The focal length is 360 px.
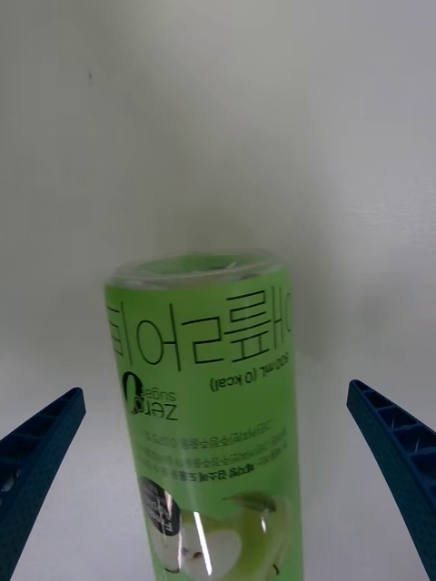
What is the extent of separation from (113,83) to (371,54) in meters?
0.10

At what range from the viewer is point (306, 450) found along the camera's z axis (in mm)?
175

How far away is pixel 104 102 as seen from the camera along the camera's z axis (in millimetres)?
145

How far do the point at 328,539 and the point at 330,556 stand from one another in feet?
0.04

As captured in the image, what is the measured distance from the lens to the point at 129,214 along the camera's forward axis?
0.508 ft

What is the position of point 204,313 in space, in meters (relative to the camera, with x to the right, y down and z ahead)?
(-0.003, 0.006, 0.097)

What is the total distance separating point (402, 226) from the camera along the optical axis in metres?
0.15

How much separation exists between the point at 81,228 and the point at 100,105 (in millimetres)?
52

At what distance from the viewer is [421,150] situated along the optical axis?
138 mm

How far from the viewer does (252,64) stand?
13.7 centimetres

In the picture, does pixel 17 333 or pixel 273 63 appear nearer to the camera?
pixel 273 63

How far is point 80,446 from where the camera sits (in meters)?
0.19

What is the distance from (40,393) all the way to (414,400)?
0.600 feet

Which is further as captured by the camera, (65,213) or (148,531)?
(65,213)

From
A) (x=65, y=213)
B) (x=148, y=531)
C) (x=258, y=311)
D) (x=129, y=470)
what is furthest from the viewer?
(x=129, y=470)

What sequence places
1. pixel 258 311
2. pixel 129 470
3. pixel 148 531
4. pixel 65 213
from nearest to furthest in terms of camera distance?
pixel 258 311, pixel 148 531, pixel 65 213, pixel 129 470

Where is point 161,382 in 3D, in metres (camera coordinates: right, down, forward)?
(-0.016, 0.026, 0.103)

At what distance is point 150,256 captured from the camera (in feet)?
0.52

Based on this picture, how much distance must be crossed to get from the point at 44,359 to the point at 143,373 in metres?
0.10

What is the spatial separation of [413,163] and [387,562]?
200 mm

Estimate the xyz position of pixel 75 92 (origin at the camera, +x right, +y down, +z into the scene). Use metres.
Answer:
(-0.058, -0.082, 0.145)

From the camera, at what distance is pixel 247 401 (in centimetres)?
10.6

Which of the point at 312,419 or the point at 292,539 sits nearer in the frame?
the point at 292,539
